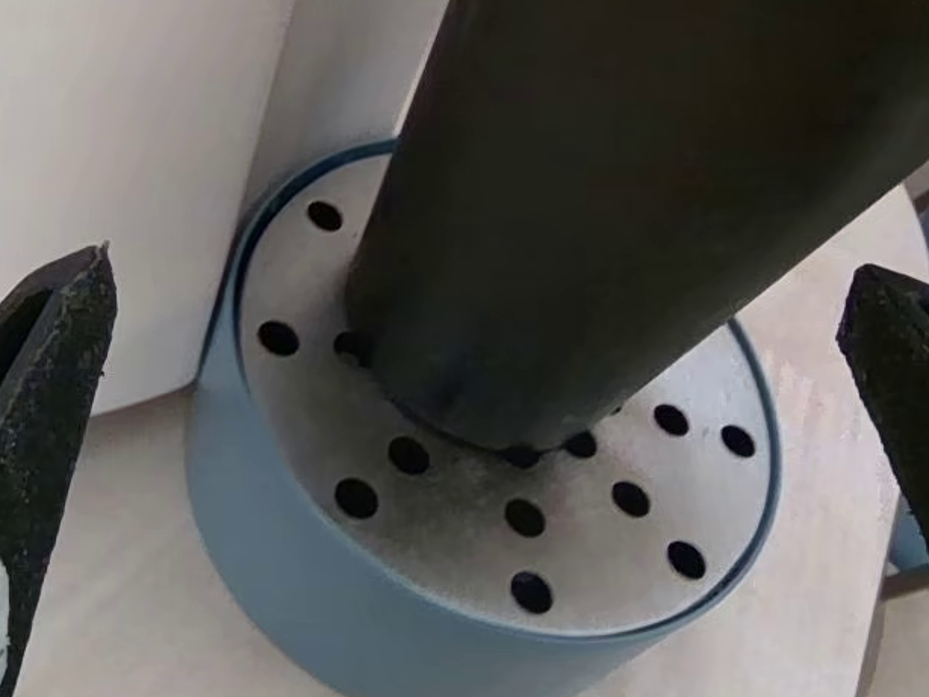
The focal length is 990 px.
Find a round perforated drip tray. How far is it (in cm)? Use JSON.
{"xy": [392, 626], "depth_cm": 17.3}
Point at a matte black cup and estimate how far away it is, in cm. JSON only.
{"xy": [678, 99], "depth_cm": 11.3}
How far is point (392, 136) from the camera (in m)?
0.234
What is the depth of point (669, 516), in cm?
19.2
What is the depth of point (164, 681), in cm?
19.3
